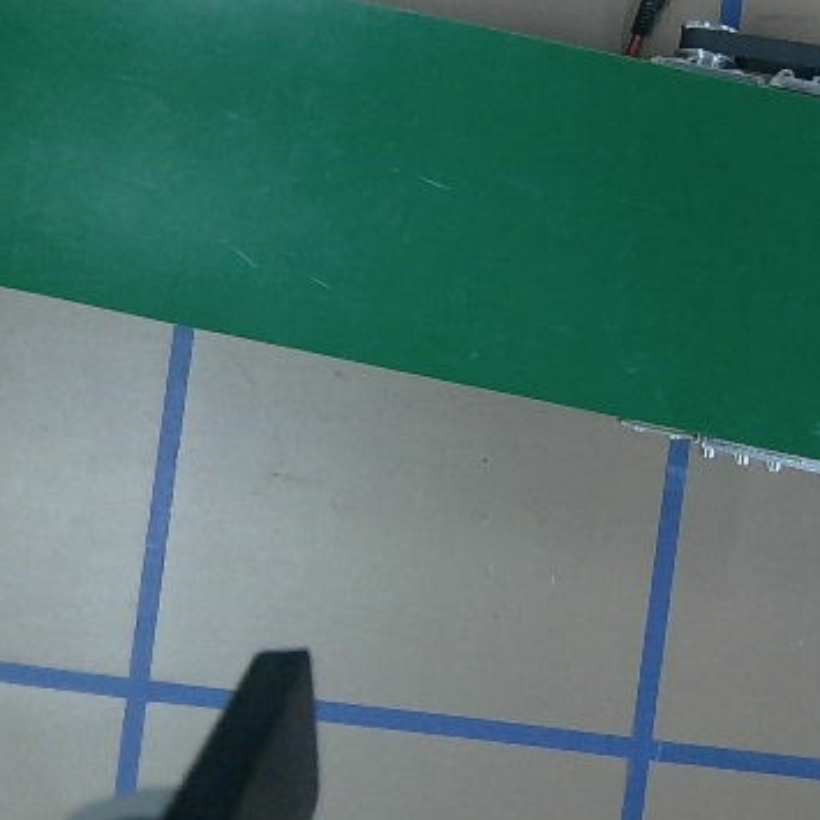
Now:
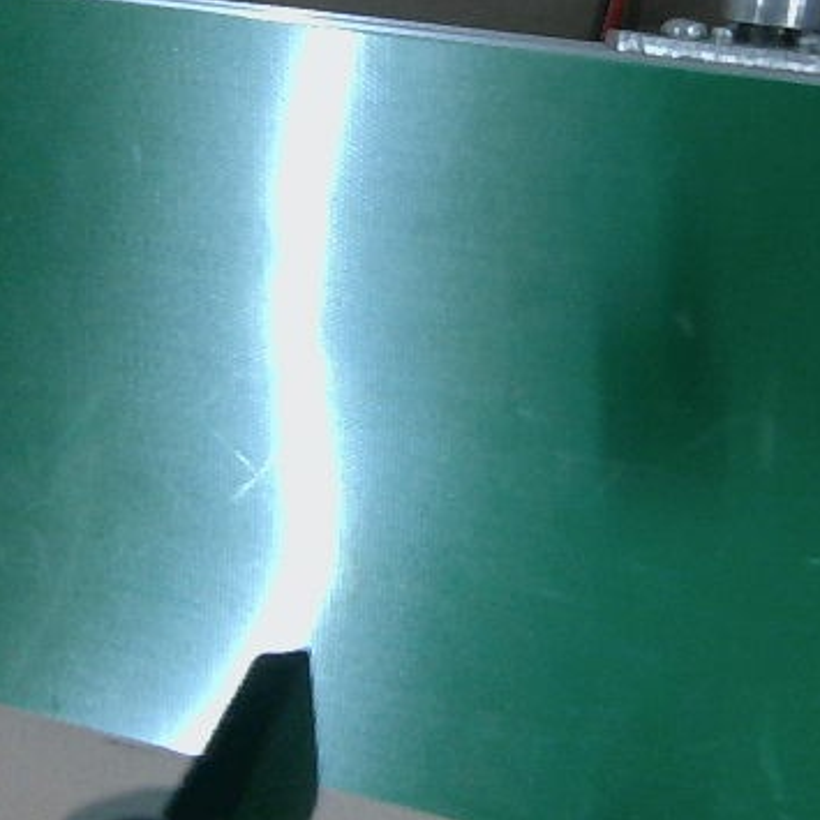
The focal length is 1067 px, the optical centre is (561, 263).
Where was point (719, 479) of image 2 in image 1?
[685, 239]
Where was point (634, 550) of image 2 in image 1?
[646, 271]
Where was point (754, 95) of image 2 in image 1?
[708, 83]
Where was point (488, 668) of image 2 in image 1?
[575, 330]
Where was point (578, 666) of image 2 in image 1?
[617, 327]
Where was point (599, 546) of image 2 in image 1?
[632, 269]
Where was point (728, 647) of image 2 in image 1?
[684, 316]
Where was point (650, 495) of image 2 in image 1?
[655, 246]
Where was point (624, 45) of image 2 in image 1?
[659, 61]
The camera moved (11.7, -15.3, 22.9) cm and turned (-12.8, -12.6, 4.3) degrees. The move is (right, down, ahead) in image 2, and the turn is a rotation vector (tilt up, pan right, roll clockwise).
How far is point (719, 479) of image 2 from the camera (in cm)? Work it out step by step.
In image 1: (685, 239)
Lens distortion: small
Without the rotation = (685, 239) rotated by (12.8, 12.6, -4.3) degrees = (930, -33)
Disparity in y = -33 − 479 = -512 px
Pixels from centre = -33 − 263 = -296 px
Depth = (focal length × move down − pixels from centre × move ahead) / disparity = (1067 × (-15.3) − (-296) × 22.9) / (-512) = (-16325.1 − (-6778.4)) / (-512) = -9546.7 / (-512) = 18.6 cm
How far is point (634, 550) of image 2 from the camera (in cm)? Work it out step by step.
In image 1: (646, 271)
Lens distortion: small
Without the rotation = (646, 271) rotated by (12.8, 12.6, -4.3) degrees = (887, 7)
Disparity in y = 7 − 550 = -543 px
Pixels from centre = 7 − 263 = -256 px
Depth = (focal length × move down − pixels from centre × move ahead) / disparity = (1067 × (-15.3) − (-256) × 22.9) / (-543) = (-16325.1 − (-5862.4)) / (-543) = -10462.7 / (-543) = 19.3 cm
